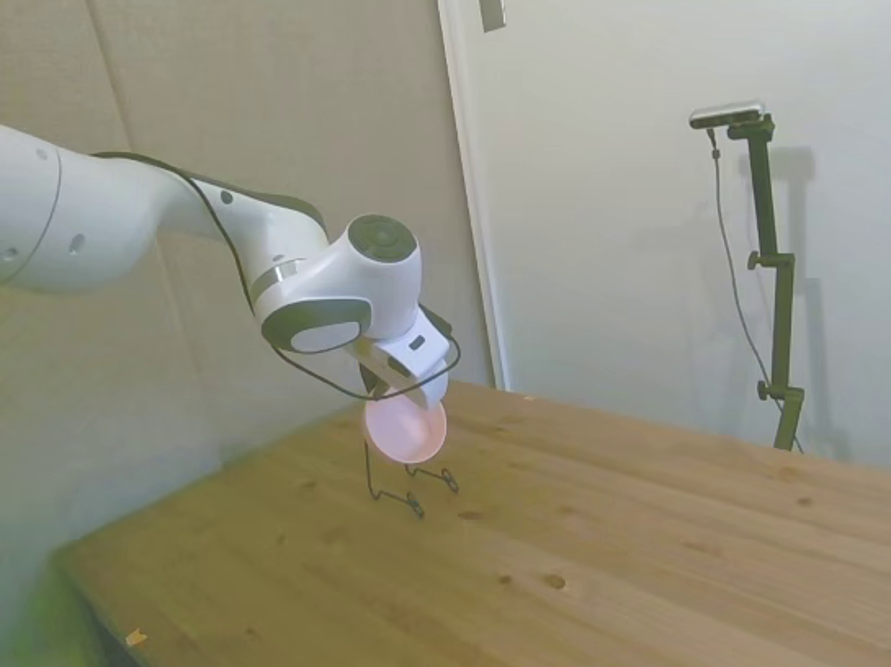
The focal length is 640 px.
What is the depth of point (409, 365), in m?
0.74
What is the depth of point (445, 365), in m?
0.79
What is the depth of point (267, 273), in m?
0.65
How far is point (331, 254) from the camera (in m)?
0.64
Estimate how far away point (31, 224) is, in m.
0.43
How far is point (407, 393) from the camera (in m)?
0.82
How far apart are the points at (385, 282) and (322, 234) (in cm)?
10.9
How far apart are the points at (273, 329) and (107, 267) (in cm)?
17.9
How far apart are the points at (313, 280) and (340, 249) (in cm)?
4.1
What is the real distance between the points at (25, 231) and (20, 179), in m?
0.03
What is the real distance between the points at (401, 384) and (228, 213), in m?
0.29
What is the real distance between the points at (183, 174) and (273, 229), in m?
0.10
